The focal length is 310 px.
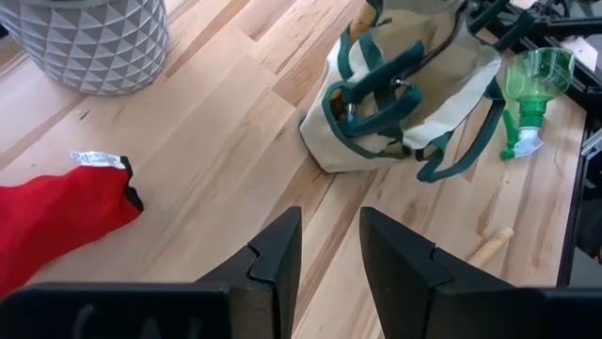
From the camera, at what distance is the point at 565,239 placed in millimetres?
466

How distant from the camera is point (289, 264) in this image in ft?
0.25

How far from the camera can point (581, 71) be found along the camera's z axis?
1.861 ft

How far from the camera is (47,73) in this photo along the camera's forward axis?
0.29m

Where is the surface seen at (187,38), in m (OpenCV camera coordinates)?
(-0.138, -0.160, 0.363)

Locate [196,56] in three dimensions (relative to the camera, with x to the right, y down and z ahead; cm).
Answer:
(-12.7, -13.8, 36.0)

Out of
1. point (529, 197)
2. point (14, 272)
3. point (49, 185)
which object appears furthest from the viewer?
point (529, 197)

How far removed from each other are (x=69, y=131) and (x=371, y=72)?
0.955ft

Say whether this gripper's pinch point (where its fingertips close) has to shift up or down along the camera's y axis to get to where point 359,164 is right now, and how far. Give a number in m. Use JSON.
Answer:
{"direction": "up", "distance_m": 0.027}

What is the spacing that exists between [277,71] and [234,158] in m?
0.13

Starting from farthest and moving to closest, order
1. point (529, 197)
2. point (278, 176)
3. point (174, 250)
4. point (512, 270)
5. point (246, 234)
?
point (529, 197)
point (512, 270)
point (278, 176)
point (246, 234)
point (174, 250)

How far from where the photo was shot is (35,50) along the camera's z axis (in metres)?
0.25

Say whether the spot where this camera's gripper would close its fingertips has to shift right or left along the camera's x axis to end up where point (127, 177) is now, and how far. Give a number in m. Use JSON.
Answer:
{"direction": "left", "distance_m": 0.157}

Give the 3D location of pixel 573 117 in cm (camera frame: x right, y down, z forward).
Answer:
(50.3, -10.2, 56.1)

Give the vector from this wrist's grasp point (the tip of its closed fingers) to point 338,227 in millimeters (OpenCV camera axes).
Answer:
(31, 45, 247)

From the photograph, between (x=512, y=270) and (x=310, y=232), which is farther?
(x=512, y=270)

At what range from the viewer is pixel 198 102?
34.5 centimetres

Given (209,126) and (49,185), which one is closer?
(49,185)

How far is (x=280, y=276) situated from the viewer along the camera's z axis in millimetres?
65

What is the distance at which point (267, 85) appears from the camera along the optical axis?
379 mm

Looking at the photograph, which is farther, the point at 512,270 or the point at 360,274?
the point at 512,270

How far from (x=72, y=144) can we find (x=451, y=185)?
45.4cm

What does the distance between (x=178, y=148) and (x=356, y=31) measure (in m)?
0.21

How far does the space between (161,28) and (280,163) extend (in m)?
0.18

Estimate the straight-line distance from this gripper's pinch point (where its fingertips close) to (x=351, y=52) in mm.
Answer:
209

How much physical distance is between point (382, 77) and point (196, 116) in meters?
0.21

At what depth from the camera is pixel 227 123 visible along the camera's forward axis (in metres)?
0.35
